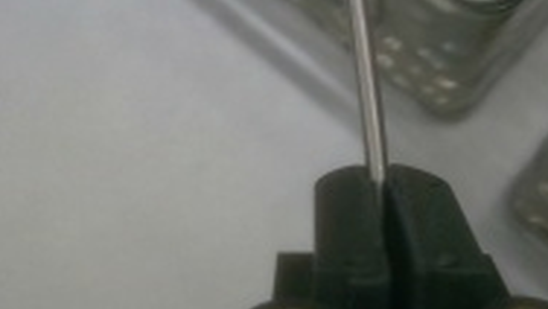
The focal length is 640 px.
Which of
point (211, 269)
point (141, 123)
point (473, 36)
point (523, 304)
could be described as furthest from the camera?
point (141, 123)

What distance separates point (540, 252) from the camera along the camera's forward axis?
198mm

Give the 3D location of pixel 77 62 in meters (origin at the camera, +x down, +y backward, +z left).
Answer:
(-0.034, -0.244, 0.073)

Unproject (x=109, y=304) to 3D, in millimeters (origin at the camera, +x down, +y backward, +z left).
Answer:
(50, -214, 54)

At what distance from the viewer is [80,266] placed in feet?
0.719

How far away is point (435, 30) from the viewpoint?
0.168 m

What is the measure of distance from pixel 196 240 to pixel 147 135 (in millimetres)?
43

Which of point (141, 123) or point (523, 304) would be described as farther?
point (141, 123)

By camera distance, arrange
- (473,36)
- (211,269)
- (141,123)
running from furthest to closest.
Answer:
(141,123), (211,269), (473,36)

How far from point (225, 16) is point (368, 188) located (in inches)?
6.10

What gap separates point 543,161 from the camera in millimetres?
159

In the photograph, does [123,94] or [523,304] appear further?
[123,94]

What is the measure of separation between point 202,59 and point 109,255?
0.077 m

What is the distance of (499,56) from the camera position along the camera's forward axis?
0.185 meters

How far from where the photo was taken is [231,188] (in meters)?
0.220

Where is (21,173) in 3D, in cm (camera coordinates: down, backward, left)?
(0.7, -23.3, 9.0)

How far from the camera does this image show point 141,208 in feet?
0.730

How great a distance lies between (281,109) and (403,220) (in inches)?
5.61

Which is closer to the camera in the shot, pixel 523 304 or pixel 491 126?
pixel 523 304

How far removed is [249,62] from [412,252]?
0.164 m

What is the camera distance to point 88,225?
0.223 m

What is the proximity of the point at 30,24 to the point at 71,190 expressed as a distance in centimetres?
7.1

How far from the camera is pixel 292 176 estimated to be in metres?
0.219
